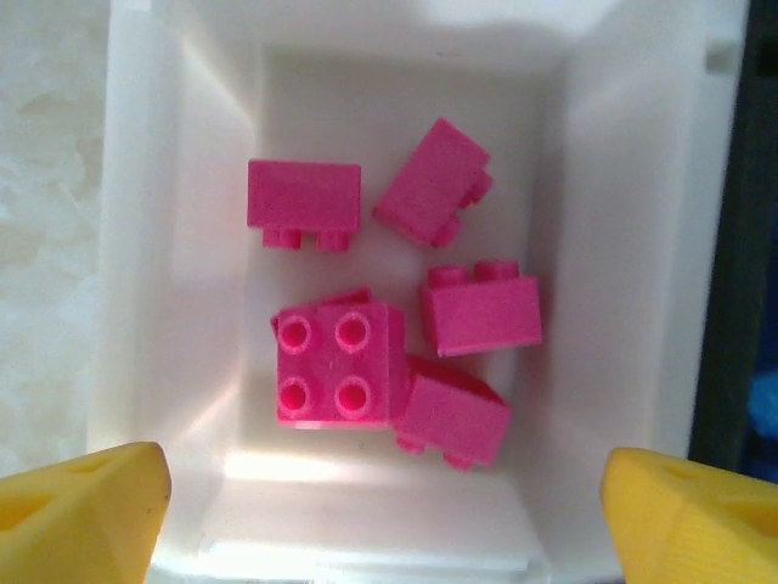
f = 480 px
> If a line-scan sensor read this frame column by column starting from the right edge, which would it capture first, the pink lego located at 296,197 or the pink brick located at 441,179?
The pink brick
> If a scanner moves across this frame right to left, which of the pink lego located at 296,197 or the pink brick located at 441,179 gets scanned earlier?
The pink brick
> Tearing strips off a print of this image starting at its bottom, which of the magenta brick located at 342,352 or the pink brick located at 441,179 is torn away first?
The magenta brick
